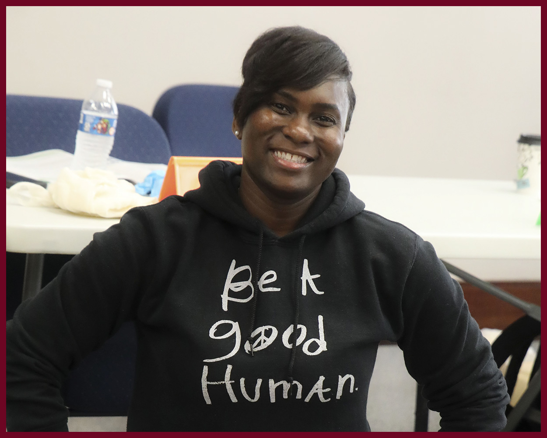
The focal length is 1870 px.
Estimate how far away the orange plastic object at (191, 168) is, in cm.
270.8
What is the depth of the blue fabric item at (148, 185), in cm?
283.9
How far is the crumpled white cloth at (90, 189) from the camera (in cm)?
265.3
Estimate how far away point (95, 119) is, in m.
3.001
